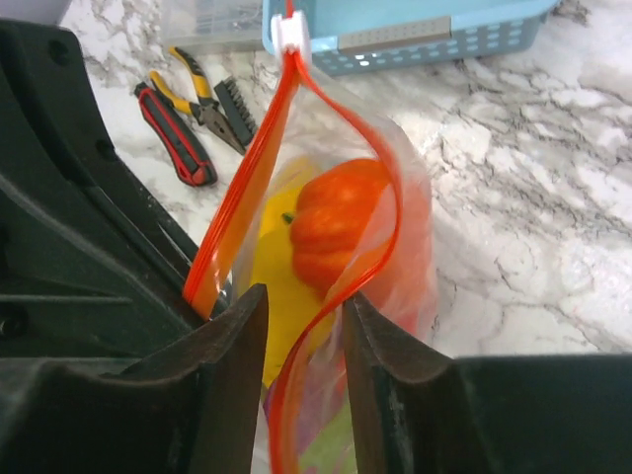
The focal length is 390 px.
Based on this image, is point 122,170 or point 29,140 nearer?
point 29,140

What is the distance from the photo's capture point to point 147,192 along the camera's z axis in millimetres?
471

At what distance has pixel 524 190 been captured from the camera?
30.9cm

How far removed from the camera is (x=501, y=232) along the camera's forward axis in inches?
12.44

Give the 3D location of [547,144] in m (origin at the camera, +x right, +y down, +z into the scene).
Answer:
(0.181, -0.075, 0.303)

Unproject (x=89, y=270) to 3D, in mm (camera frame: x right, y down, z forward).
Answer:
(-70, 9, 117)

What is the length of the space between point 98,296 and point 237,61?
36.4cm

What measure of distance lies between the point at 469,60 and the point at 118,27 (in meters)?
0.431

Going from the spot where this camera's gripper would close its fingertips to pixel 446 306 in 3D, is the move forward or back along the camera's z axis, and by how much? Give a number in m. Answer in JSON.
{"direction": "forward", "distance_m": 0.184}

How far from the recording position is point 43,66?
0.117 metres

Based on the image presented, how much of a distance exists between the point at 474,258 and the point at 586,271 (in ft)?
0.264

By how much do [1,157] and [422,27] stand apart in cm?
25.1

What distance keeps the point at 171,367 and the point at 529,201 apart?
31.2cm

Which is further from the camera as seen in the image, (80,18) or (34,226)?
(80,18)

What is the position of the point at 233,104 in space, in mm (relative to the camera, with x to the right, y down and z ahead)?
(-90, -142, 408)

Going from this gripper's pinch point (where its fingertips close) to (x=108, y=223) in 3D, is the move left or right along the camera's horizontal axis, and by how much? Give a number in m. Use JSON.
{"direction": "left", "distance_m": 0.058}

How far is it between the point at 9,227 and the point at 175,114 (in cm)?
35.7

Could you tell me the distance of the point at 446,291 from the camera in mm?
333

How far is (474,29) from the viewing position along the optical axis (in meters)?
0.249

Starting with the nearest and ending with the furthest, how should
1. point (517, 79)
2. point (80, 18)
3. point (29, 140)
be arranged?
point (29, 140), point (517, 79), point (80, 18)

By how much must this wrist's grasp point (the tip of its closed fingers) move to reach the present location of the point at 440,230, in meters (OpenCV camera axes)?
(0.112, -0.027, 0.186)

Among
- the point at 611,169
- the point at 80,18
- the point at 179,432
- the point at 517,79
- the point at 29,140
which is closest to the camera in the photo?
the point at 179,432

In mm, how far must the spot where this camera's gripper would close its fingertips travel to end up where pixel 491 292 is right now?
227

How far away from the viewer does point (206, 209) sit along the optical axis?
433 mm

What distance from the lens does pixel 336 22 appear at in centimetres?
36.9

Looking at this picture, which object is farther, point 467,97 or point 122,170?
point 467,97

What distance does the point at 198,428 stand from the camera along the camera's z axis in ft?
0.216
